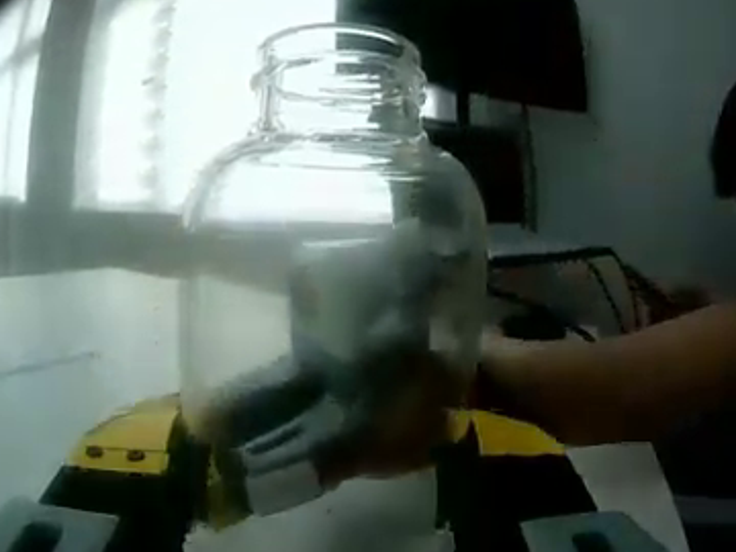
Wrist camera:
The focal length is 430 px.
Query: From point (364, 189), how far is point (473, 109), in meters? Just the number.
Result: 1.207
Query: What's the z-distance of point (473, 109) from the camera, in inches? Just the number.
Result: 45.4
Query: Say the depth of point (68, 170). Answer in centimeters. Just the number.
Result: 179.7
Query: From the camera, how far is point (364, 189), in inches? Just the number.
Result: 3.1
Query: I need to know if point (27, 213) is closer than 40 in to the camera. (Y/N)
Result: N
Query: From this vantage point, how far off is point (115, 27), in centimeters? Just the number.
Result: 167.0
